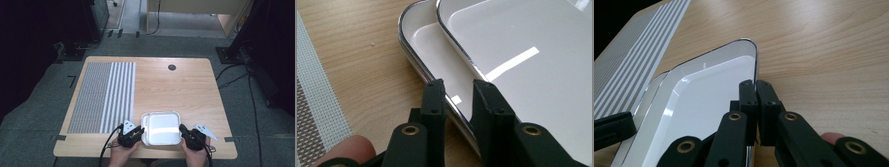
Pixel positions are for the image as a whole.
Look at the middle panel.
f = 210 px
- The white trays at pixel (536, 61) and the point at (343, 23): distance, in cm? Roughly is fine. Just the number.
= 15
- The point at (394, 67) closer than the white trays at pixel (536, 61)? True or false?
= True.
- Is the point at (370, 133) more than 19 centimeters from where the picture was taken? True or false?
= False.
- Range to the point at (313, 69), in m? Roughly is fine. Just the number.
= 0.13
